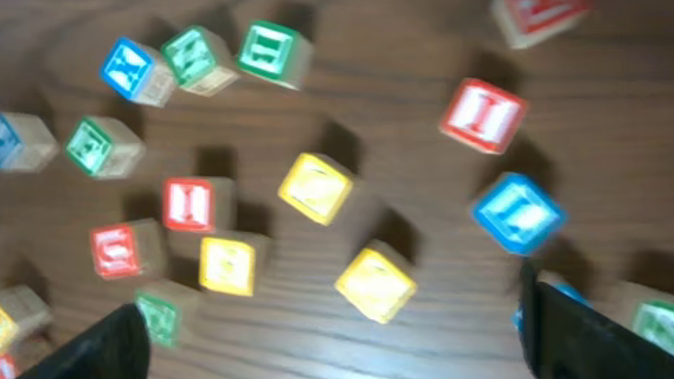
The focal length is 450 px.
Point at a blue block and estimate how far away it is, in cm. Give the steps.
Pixel: (127, 68)
Endpoints: (114, 89), (140, 48)
Size in pixels = √((140 - 114)² + (89 - 48)²) = 49 px
Actual size ≈ 3.1 cm
Distance = focal length · actual size / size in pixels = 450 · 3.1 / 49 = 28.5 cm
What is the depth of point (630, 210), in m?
0.234
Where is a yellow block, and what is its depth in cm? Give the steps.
Pixel: (316, 189)
Endpoints: (289, 170), (341, 205)
Size in pixels = √((341 - 289)² + (205 - 170)²) = 63 px
Actual size ≈ 3.5 cm
Distance = focal length · actual size / size in pixels = 450 · 3.5 / 63 = 25.0 cm
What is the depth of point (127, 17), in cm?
31.6
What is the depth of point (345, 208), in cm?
27.5
